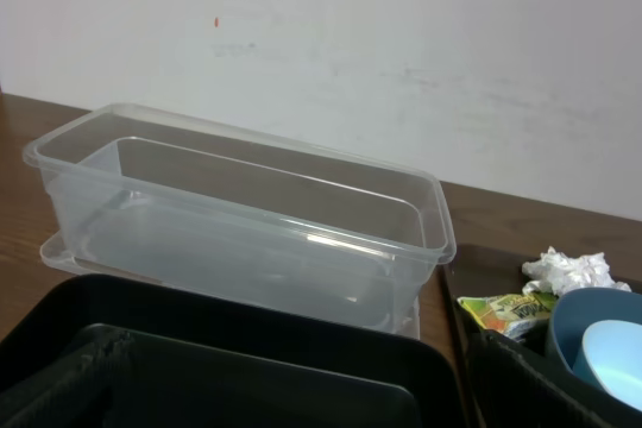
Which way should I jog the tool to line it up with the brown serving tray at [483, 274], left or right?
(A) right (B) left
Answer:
(A) right
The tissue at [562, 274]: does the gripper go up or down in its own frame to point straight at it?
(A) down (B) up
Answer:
(A) down
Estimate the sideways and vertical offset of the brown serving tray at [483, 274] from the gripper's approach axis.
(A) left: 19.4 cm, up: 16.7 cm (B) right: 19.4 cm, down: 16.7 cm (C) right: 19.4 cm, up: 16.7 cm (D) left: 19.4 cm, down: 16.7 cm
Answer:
(B) right: 19.4 cm, down: 16.7 cm
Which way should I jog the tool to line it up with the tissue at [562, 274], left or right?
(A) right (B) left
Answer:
(A) right
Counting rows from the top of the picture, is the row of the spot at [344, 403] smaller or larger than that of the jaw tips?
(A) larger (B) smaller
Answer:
(A) larger
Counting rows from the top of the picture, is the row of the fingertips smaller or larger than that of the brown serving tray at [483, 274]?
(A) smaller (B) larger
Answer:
(B) larger
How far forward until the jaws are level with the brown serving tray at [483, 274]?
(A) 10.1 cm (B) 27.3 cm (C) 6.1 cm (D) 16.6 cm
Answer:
(B) 27.3 cm
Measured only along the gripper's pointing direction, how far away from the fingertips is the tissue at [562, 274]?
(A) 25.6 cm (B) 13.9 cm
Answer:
(A) 25.6 cm
